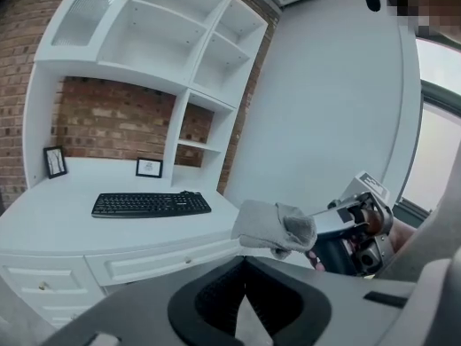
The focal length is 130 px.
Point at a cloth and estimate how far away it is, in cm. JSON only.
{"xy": [276, 228], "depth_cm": 14.1}
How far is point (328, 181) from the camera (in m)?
0.68
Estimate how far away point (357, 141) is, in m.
0.55
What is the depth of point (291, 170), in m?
0.84
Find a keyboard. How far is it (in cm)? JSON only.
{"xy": [151, 202], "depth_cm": 45.9}
